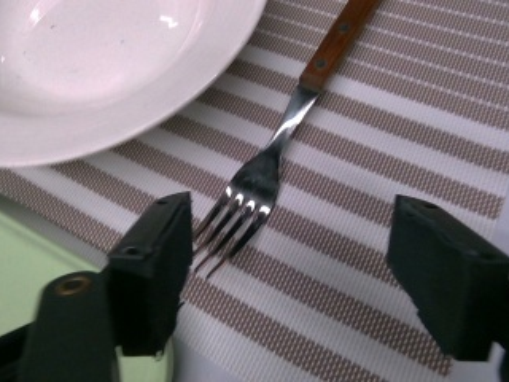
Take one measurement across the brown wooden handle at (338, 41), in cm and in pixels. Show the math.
Actual size ≈ 1.4 cm
Opposite edges: (326, 33), (347, 47)
Size in pixels = √((347 − 326)² + (47 − 33)²) = 25 px
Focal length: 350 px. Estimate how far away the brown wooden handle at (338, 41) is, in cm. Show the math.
Distance from the camera = focal length × actual size / size in pixels = 350 × 1.4 / 25 = 19.6 cm
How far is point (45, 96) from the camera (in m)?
0.191
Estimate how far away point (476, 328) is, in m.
0.071
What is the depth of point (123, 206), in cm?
17.1
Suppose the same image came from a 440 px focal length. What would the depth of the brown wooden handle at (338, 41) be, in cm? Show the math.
Distance from the camera = focal length × actual size / size in pixels = 440 × 1.4 / 25 = 24.6 cm
